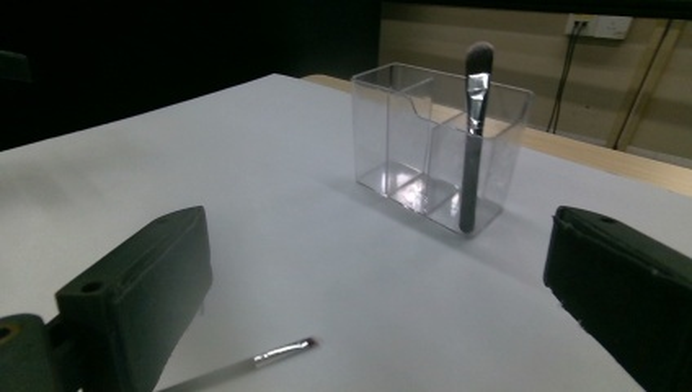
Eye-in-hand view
Suppose a robot drags the thin brush seen at x=479, y=54 a little to the right. Relative to the image, is that toward the centre or away from the centre? Answer: away from the centre
If this photo were flipped vertically, which side would the thin brush seen at x=479, y=54 be on, left or right? Answer: right
